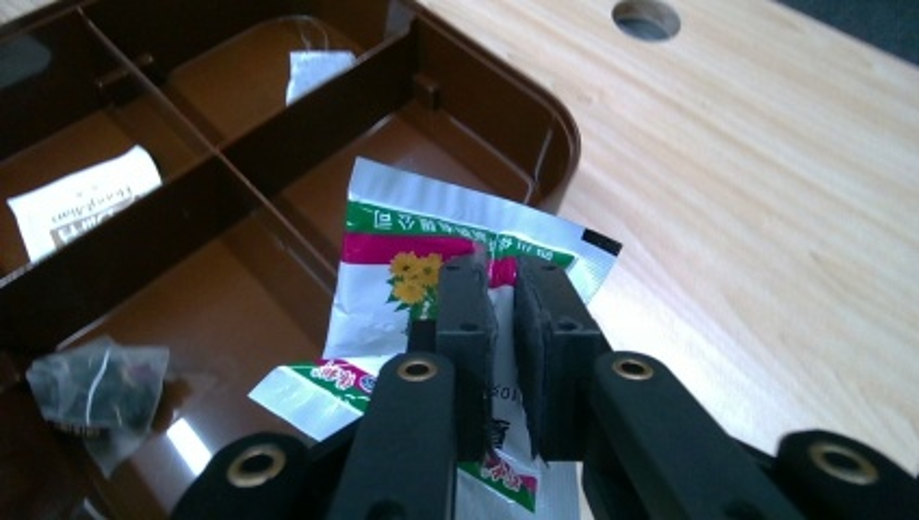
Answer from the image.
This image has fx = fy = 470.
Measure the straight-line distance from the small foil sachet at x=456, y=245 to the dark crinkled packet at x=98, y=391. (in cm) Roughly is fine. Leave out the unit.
17
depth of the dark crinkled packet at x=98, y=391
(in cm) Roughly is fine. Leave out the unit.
18
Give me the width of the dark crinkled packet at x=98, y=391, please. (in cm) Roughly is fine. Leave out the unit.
4
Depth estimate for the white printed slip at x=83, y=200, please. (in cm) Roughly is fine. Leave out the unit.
25
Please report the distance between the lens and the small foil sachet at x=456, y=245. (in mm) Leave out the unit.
107
